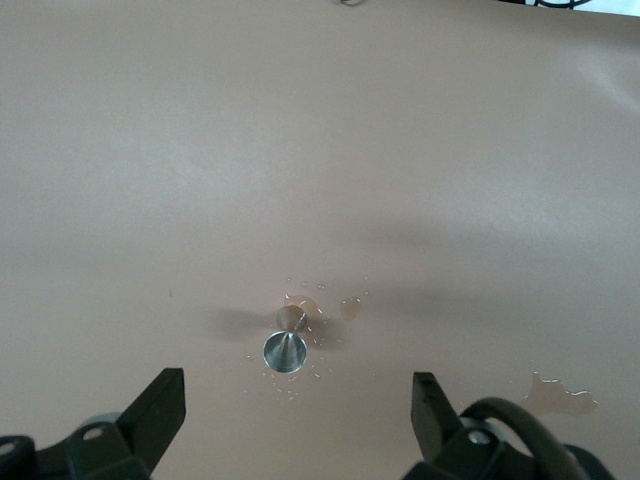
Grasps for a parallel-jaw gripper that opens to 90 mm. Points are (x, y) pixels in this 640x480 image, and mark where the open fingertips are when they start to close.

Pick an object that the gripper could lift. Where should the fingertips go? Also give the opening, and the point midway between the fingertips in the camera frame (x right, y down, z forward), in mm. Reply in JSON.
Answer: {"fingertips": [[257, 338], [315, 347]], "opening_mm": 68, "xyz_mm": [-42, 115, 450]}

